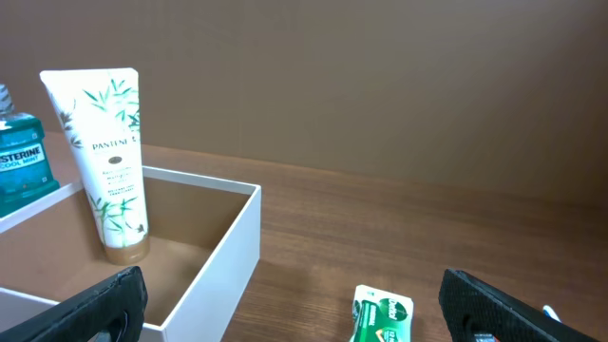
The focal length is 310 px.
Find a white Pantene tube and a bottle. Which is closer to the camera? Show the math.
White Pantene tube: at (93, 95), depth ~ 28.0 cm
Bottle: at (28, 181), depth ~ 40.9 cm
Comparison: 28.0 < 40.9
Answer: white Pantene tube
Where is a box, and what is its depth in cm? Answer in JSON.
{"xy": [199, 238], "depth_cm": 38.0}
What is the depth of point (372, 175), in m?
0.628
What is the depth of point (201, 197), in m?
0.351
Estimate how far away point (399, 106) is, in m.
0.562
